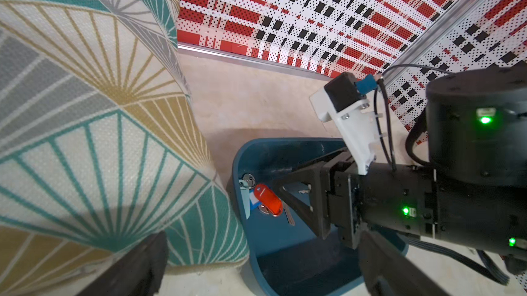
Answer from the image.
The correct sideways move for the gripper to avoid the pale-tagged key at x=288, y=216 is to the left.
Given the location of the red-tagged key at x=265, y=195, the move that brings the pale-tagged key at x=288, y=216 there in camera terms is 3.1 cm left, 2.9 cm up and 0.8 cm back.
